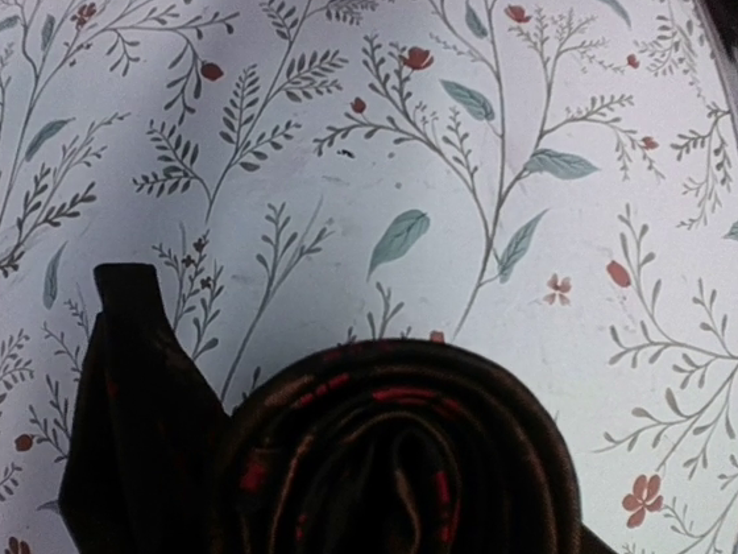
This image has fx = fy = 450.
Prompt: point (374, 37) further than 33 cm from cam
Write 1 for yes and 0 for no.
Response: 0

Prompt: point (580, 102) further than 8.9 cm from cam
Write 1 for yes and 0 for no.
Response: 1

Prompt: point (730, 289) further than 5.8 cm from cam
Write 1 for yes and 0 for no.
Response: 1

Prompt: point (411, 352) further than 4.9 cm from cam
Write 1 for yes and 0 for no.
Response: 1

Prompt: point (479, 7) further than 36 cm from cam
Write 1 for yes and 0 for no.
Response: 0

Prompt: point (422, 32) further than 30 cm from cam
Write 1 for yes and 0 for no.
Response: 0

